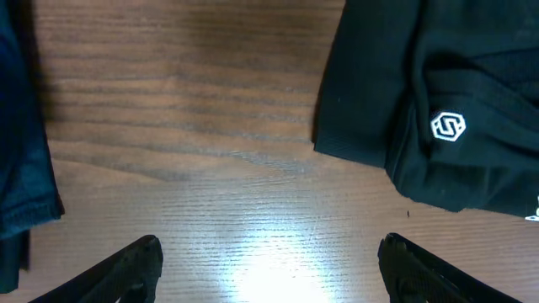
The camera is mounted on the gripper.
(1) Cropping away the half of the image without the white logo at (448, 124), which half would be kept, right or left?
Solution: right
(2) If a tool sits on the right side of the white logo in the camera's view and pushes it sideways, will the white logo move away from the gripper?
Solution: no
